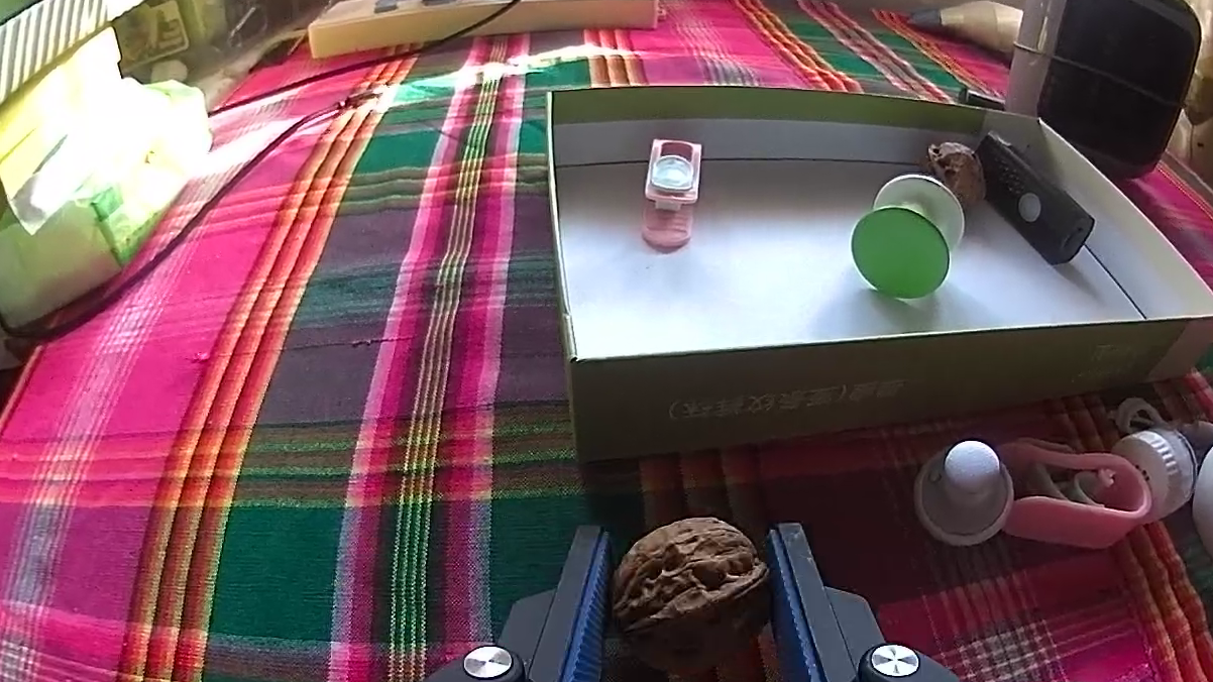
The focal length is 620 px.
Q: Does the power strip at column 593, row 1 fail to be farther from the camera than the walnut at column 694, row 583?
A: No
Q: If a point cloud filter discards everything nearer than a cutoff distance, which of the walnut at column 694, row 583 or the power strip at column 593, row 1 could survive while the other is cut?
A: The power strip
